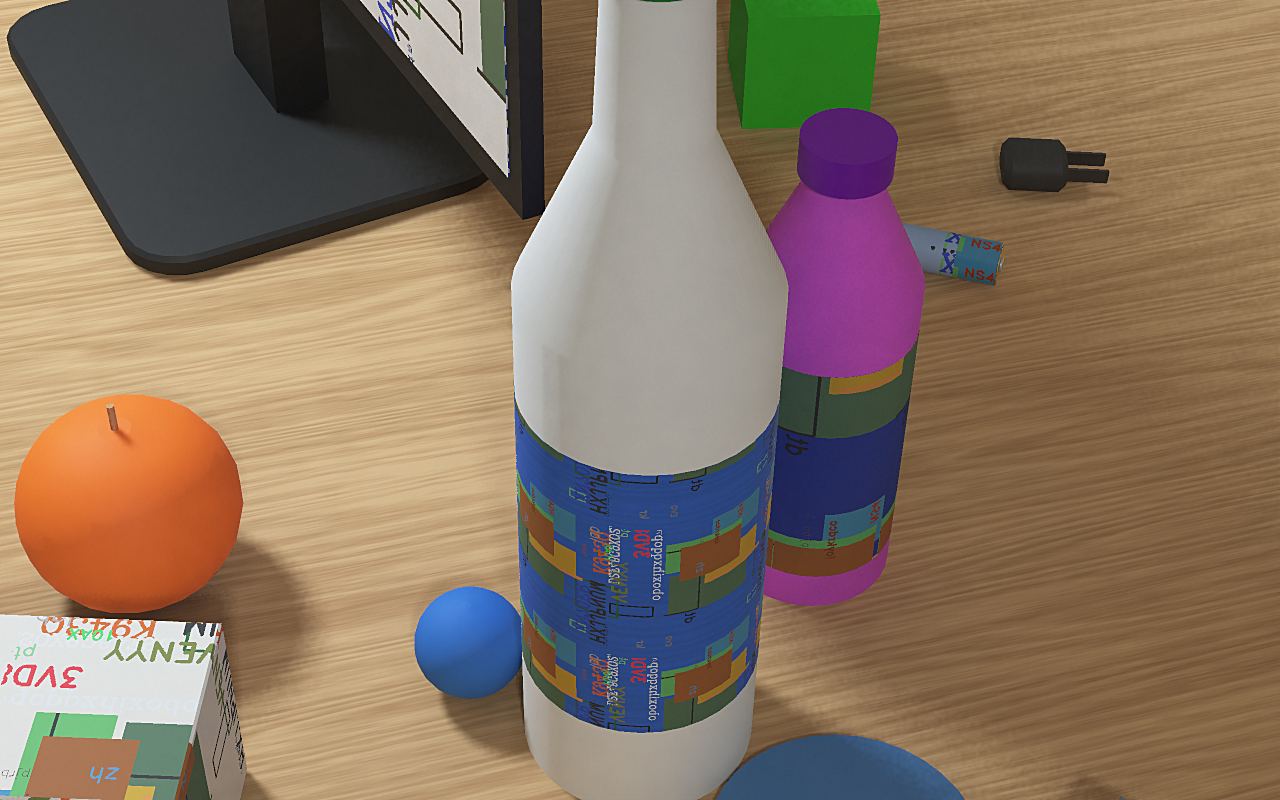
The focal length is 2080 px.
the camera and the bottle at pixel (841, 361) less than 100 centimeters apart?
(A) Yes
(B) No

A

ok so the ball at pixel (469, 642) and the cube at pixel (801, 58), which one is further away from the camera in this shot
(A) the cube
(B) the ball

A

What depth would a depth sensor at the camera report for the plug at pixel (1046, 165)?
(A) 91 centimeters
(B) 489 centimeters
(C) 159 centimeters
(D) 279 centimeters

A

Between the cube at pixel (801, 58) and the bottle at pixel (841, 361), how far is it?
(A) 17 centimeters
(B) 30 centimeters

B

